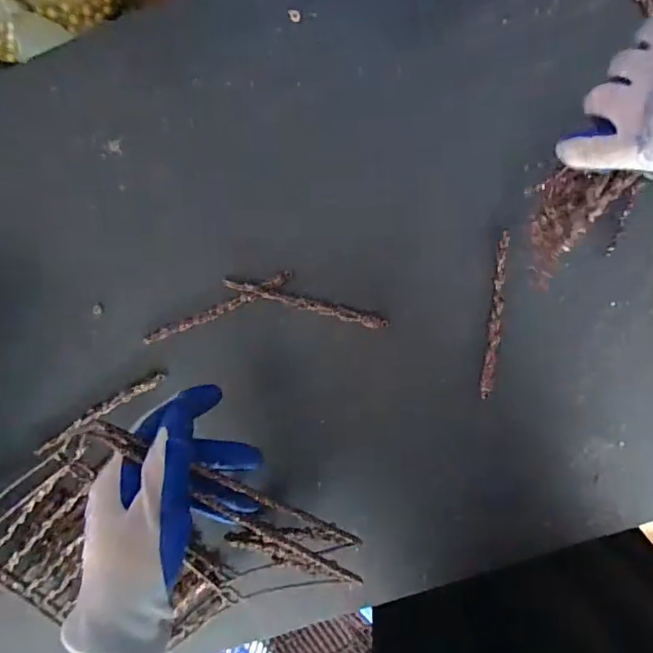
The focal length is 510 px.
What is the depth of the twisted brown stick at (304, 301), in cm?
46.3
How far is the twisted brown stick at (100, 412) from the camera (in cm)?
49.4
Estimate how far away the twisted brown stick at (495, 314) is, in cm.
46.0
